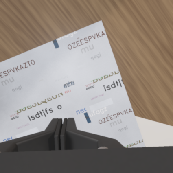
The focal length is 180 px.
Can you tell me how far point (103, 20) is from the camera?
0.593 feet

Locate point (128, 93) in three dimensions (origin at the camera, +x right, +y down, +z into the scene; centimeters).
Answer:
(4.6, 0.8, 20.1)

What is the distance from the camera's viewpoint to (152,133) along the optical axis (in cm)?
21.5

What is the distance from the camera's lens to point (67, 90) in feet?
0.640

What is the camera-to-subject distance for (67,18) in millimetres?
178

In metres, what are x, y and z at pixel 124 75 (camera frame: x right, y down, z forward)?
(0.041, -0.011, 0.196)

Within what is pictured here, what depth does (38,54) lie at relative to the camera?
0.184 m

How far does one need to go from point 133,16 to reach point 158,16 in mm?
25

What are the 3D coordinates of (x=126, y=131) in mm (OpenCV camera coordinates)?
(47, 52, 212)

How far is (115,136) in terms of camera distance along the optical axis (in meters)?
0.213

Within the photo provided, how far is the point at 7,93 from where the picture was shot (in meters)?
0.192

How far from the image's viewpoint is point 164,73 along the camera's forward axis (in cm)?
19.8

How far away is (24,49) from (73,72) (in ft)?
0.175

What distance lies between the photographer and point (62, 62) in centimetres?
18.8

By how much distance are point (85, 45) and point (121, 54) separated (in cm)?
3.8
